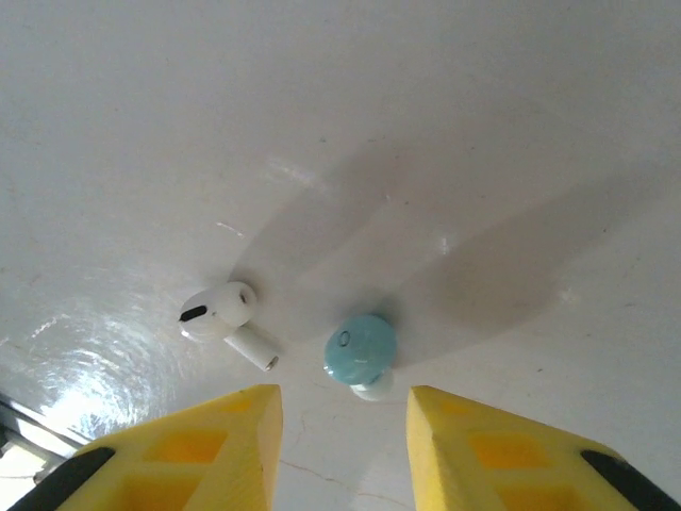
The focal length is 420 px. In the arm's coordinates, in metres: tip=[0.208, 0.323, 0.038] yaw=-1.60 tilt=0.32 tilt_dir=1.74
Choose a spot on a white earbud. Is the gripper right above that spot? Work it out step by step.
White earbud: pixel (218, 309)
Going straight down, the gripper lands at: (362, 359)
Error right in the image: about -0.041 m
Error up in the image: about 0.006 m
Image right, in the arm's axes = (cos(yaw), sin(yaw)) = (cos(-1.60), sin(-1.60)) = (-0.029, -1.000)
Image up, in the arm's axes = (-sin(yaw), cos(yaw)) = (1.000, -0.029)
Move = error right * image right + error up * image up = -0.041 * (-0.029, -1.000) + 0.006 * (1.000, -0.029) = (0.007, 0.041) m
New position = tip + move = (0.208, 0.323) + (0.007, 0.041) = (0.215, 0.364) m
Length of the move = sqrt(0.007^2 + 0.041^2) = 0.042 m
Lined up (within 0.02 m)? 0.042 >= 0.02, so no
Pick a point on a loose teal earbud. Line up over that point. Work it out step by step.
Loose teal earbud: pixel (360, 348)
Going straight down, the gripper lands at: (362, 359)
Error right in the image: about -0.001 m
Error up in the image: about 0.002 m
Image right, in the arm's axes = (cos(yaw), sin(yaw)) = (cos(-1.60), sin(-1.60)) = (-0.029, -1.000)
Image up, in the arm's axes = (-sin(yaw), cos(yaw)) = (1.000, -0.029)
Move = error right * image right + error up * image up = -0.001 * (-0.029, -1.000) + 0.002 * (1.000, -0.029) = (0.002, 0.001) m
New position = tip + move = (0.208, 0.323) + (0.002, 0.001) = (0.210, 0.324) m
Length of the move = sqrt(0.002^2 + 0.001^2) = 0.002 m
Lined up already (within 0.02 m)? 0.002 < 0.02, so yes
